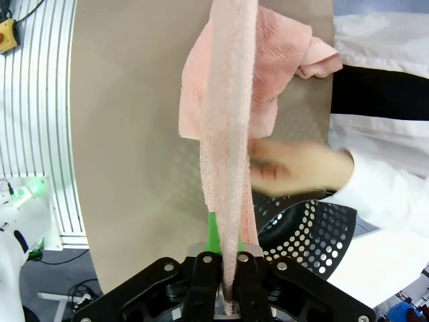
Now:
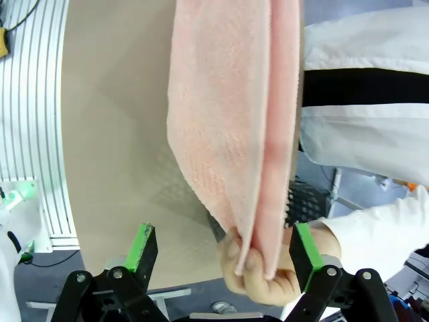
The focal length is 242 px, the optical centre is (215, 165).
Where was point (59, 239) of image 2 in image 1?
[69, 237]
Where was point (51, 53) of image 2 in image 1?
[63, 44]
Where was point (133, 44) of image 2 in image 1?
[149, 34]
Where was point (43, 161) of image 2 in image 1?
[53, 157]
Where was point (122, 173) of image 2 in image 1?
[135, 174]
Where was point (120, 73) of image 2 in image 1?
[135, 65]
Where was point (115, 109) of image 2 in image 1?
[129, 105]
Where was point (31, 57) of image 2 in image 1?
[41, 48]
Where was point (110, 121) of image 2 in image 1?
[124, 118]
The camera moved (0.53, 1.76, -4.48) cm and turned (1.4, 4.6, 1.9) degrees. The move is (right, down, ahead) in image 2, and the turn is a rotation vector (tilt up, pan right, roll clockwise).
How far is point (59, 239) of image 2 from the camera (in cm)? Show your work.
Same point in image 1: (69, 237)
Lens distortion: too large to triangulate
Depth ≈ 62.1 cm
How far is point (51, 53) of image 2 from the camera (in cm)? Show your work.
Same point in image 1: (63, 44)
Lens distortion: too large to triangulate
Depth ≈ 49.5 cm
